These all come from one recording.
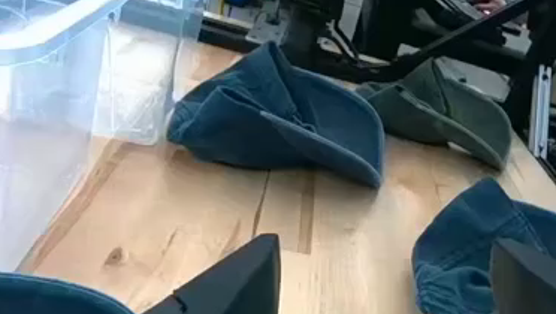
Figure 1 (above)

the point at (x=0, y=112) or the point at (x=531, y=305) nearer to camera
The point at (x=531, y=305).

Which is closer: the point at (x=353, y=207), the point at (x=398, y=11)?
The point at (x=353, y=207).

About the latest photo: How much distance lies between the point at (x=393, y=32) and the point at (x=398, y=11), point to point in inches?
1.8 inches.

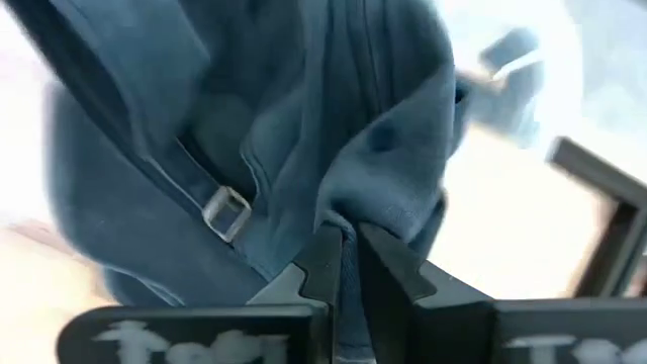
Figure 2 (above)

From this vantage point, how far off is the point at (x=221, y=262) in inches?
7.4 inches.

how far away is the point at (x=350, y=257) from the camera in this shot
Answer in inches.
3.6 inches.

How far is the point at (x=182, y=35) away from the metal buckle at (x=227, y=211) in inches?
3.8 inches.

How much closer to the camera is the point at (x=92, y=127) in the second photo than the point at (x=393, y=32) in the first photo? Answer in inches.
35.3 inches.

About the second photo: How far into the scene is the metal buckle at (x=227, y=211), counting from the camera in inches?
7.4 inches.

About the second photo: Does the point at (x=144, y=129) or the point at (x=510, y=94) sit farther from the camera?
The point at (x=510, y=94).

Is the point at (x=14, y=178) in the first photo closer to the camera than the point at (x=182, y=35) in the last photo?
No.

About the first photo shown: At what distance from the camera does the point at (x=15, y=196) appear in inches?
11.0 inches.

